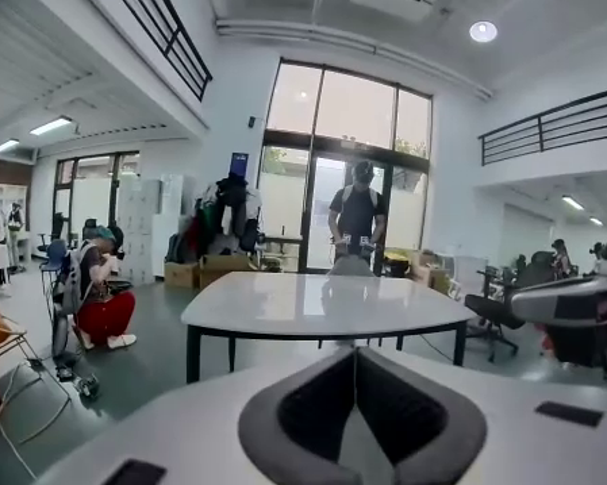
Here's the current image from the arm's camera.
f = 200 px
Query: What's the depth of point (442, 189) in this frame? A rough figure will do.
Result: 3.7 m.
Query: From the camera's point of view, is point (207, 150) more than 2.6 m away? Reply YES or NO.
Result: YES.
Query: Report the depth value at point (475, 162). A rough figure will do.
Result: 3.7 m.
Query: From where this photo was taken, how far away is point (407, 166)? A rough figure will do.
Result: 3.9 m.
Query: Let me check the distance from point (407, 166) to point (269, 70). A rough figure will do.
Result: 3.6 m.
